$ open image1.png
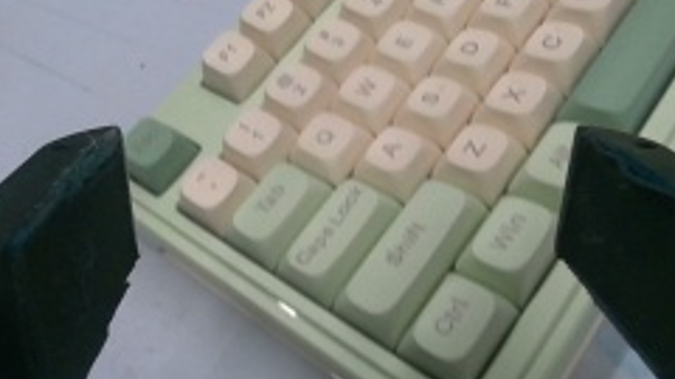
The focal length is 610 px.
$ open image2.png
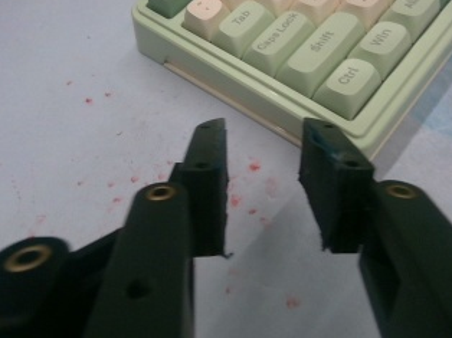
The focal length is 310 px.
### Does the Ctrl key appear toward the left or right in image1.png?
right

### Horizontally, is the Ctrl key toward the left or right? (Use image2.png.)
right

